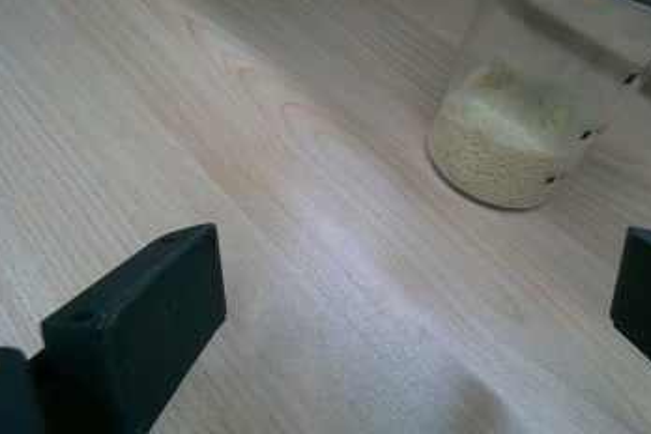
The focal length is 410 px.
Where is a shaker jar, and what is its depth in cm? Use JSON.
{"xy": [564, 45], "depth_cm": 11.5}
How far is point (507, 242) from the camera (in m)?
0.15
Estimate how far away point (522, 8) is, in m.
0.12
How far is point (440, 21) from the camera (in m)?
0.26
